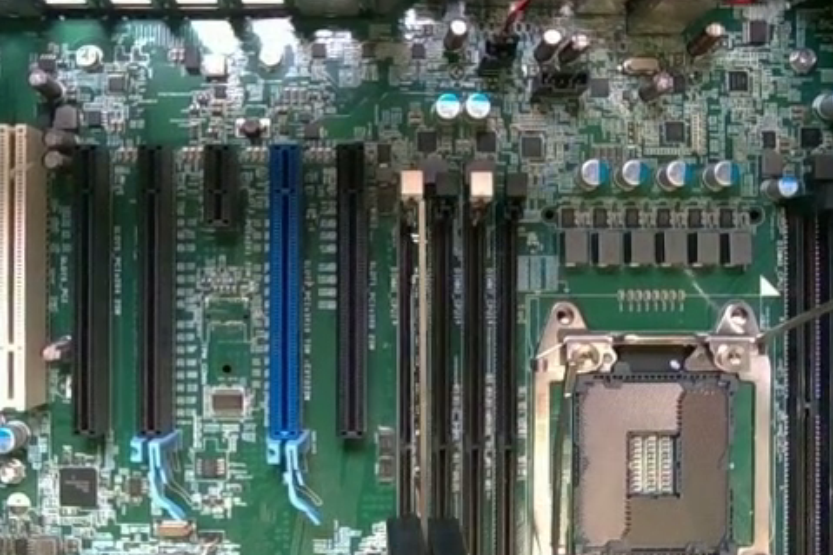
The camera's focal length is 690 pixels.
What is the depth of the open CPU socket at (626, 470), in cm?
22.3
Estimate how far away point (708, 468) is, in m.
0.216
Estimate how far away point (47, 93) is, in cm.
21.3
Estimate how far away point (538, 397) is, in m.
0.217
